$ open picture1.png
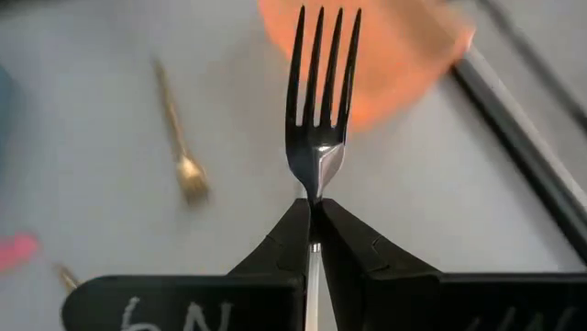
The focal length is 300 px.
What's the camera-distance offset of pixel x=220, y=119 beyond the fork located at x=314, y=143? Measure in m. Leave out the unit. 0.185
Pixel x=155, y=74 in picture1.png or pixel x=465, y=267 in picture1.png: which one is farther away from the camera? pixel x=155, y=74 in picture1.png
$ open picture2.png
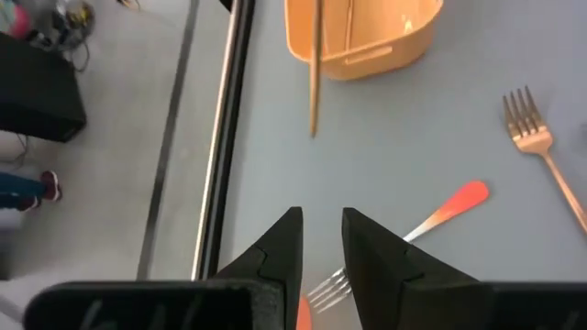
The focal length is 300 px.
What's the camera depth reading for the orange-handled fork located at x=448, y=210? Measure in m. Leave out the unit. 0.281
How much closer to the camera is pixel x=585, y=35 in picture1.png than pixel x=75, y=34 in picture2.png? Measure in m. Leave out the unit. 1.848
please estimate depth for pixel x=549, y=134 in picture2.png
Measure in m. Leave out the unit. 0.256
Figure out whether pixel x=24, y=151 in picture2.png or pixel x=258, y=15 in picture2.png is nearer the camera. pixel x=258, y=15 in picture2.png
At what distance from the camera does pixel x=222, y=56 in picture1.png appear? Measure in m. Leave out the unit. 0.321
